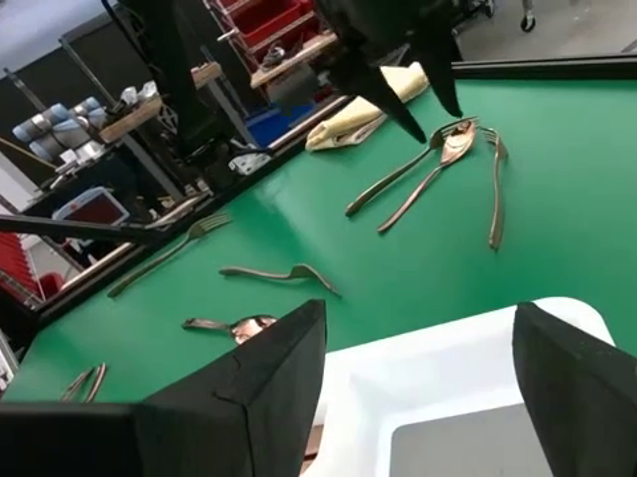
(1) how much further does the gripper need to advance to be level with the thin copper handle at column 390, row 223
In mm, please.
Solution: About 286 millimeters.
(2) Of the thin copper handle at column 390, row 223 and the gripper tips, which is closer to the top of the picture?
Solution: The thin copper handle at column 390, row 223.
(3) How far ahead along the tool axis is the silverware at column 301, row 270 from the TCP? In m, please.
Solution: About 0.270 meters.
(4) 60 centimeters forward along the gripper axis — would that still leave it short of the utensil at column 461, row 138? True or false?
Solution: False.
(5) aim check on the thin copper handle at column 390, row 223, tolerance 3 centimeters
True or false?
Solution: False.
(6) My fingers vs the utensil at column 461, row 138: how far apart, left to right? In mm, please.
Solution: 75 millimeters right.
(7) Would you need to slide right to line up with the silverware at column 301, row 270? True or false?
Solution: False.
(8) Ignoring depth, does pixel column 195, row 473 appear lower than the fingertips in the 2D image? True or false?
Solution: True.
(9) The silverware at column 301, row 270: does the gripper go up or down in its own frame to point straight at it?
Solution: Down.
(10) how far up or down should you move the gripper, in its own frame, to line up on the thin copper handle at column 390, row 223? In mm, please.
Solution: 70 millimeters down.
